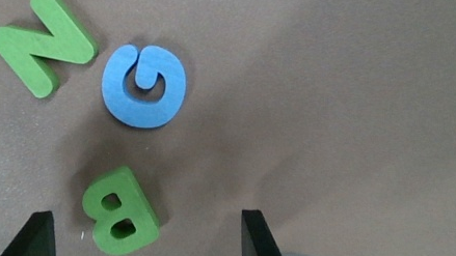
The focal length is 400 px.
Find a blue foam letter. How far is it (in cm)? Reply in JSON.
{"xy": [137, 113], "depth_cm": 15.0}
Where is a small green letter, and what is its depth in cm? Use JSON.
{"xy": [119, 208], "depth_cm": 15.4}
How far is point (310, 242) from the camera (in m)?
0.162
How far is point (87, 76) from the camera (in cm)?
15.7
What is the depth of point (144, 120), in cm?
15.0
